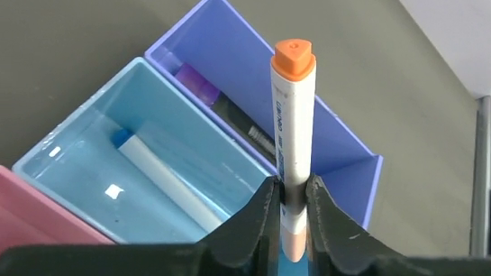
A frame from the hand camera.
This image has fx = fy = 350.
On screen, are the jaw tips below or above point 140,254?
above
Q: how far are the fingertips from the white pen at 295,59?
roughly 7.0 centimetres
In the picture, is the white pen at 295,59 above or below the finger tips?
above
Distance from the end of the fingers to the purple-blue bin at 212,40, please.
roughly 13.6 centimetres
